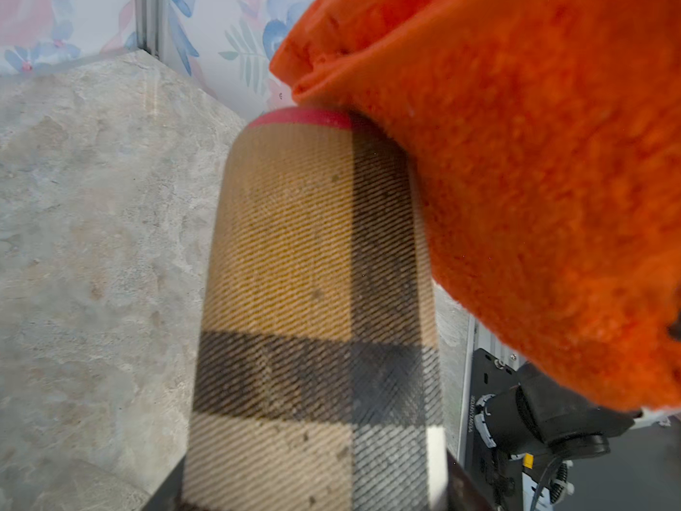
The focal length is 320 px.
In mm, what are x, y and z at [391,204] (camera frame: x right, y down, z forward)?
(12, -11, 81)

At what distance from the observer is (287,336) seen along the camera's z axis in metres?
0.07

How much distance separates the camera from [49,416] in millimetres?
237

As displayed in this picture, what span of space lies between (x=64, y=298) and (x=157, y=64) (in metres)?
0.45

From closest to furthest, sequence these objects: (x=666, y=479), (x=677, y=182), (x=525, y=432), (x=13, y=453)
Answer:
(x=677, y=182), (x=13, y=453), (x=525, y=432), (x=666, y=479)

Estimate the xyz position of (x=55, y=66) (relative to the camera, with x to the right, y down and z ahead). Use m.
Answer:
(-0.425, -0.263, 0.461)

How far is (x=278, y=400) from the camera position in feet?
0.20

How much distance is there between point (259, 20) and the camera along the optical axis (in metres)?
0.55

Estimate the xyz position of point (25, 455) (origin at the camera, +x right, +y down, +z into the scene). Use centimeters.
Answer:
(-23.3, 13.8, 21.8)

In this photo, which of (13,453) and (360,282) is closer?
(360,282)

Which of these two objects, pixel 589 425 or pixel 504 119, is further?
pixel 589 425

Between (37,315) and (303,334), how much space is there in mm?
338

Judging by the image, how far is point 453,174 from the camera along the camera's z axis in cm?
7.9

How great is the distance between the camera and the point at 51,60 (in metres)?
0.47

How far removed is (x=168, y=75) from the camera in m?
0.56

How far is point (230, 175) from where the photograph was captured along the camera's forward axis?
0.262ft

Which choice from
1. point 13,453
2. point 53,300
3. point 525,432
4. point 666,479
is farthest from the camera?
point 666,479

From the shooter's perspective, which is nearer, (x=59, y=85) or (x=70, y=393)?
(x=70, y=393)

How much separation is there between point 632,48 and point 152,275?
1.254 feet

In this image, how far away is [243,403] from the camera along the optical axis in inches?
2.39

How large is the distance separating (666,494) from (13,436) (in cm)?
77.4

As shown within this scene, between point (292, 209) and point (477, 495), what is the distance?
0.249 feet
